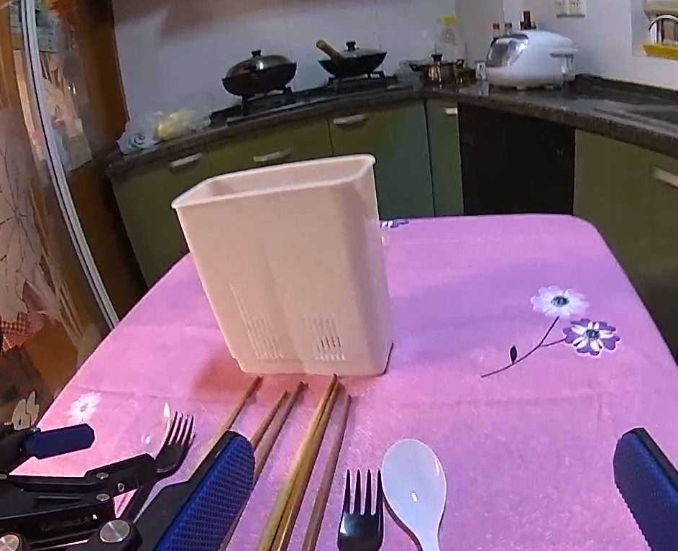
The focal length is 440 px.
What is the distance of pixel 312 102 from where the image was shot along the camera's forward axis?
5.392 ft

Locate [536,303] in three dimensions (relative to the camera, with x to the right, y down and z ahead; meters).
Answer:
(0.180, 0.024, 0.379)

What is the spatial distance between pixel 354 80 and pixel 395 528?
6.200ft

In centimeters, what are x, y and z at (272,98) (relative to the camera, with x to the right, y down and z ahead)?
(-30.8, -75.5, 179.7)

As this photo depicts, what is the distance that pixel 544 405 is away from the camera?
27.2cm

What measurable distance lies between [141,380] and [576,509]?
384mm

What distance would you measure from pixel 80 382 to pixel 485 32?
2.135 metres

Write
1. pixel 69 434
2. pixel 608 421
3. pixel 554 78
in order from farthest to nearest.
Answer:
pixel 554 78, pixel 69 434, pixel 608 421

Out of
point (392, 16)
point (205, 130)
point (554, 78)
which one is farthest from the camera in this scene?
point (392, 16)

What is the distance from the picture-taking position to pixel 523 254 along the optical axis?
1.520ft

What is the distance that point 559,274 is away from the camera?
411mm

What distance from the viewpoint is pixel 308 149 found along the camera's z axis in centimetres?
166.1

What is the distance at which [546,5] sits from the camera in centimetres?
147.6

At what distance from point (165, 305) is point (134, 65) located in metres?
1.842

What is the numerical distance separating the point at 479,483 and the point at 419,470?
3.7 cm

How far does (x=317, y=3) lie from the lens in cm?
189.1

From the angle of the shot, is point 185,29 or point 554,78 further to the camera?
point 185,29

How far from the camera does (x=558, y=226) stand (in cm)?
51.2

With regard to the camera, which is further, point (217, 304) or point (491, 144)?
point (491, 144)

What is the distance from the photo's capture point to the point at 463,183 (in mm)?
1554

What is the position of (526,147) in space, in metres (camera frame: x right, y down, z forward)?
(0.499, -0.365, 1.107)

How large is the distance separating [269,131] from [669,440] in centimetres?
160.4

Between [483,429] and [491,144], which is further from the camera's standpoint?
[491,144]
